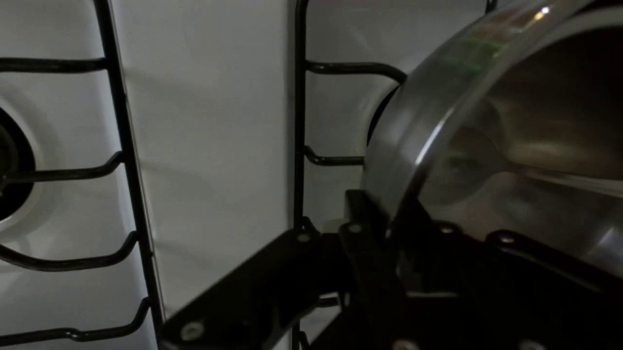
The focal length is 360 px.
camera to the spot at pixel (268, 78) distance pls
=> 9.0 inches.
What depth would a depth sensor at the camera report for the spot at pixel (79, 154)?
=> 9.4 inches.
What's the 3D distance the spot at pixel (204, 315) to the silver spoon at (569, 180)?
=> 8.2 inches.
Can you measure the spot at pixel (268, 78) to the spot at pixel (508, 201)?
=> 6.7 inches.
I need the actual distance from the spot at pixel (79, 154) to the spot at pixel (539, 22), not the on-screen one.
=> 10.3 inches.
please estimate depth for the spot at pixel (204, 315)
=> 3.4 inches.
